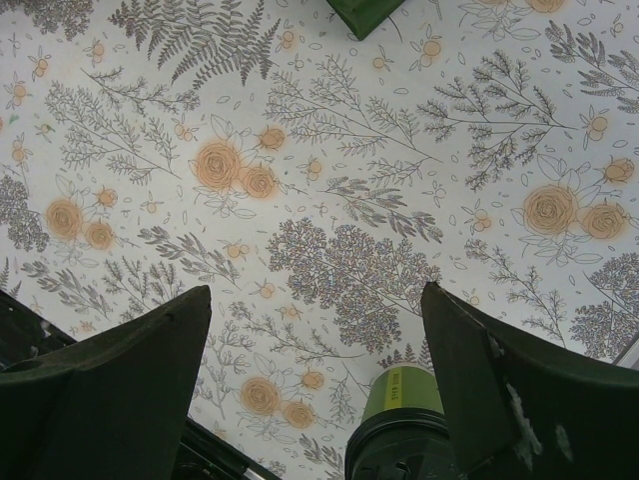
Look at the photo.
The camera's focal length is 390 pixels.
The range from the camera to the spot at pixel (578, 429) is 6.1 centimetres.
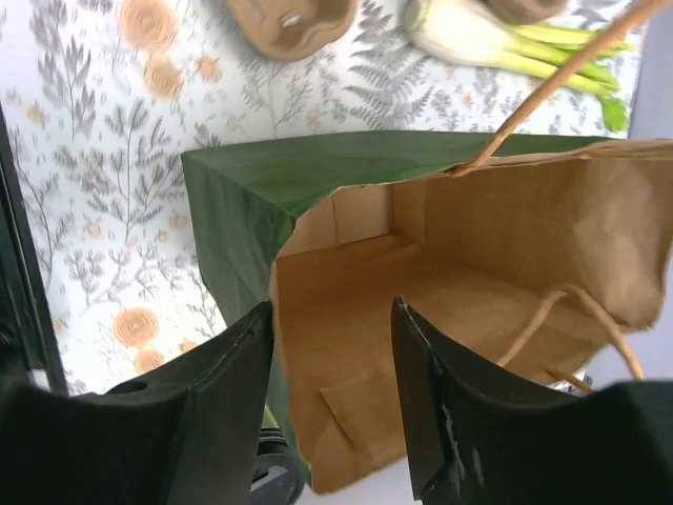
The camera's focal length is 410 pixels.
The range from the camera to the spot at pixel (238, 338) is 10.6 centimetres.
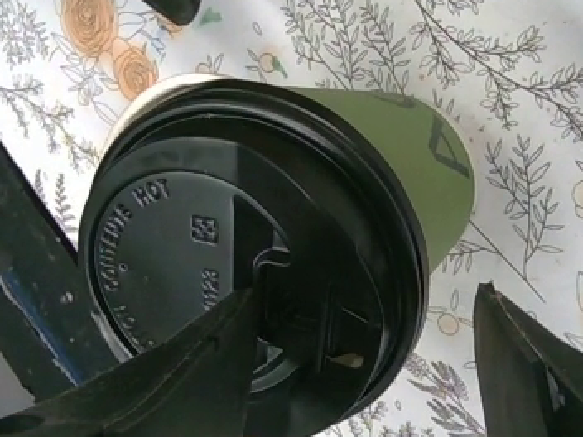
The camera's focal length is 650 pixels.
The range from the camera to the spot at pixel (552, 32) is 20.6 centimetres.
